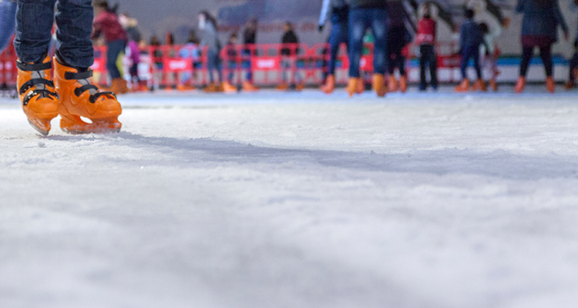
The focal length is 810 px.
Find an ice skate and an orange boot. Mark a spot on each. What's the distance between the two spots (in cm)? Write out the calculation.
Ice skate: pixel (84, 102), depth ≈ 299.2 cm
Orange boot: pixel (38, 94), depth ≈ 294.3 cm
Difference in the image plane ≈ 15.7 cm
Depth difference = 299.2 - 294.3 = 4.9 cm
Distance = √(difference in the image plane² + depth difference²) = √(15.7² + 4.9²) = 16.4 cm
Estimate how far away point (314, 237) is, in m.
2.139
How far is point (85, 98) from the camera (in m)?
2.996
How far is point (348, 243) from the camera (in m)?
2.127
